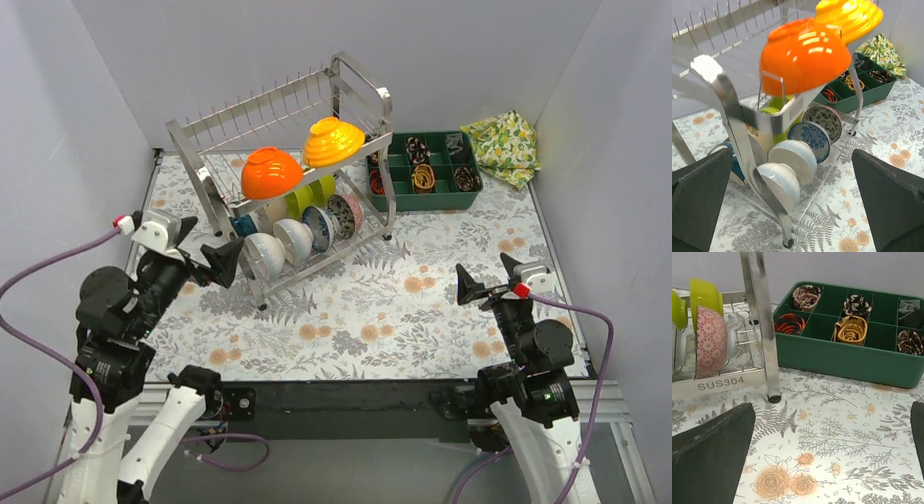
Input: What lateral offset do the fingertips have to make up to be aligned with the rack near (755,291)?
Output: 10.6 centimeters left
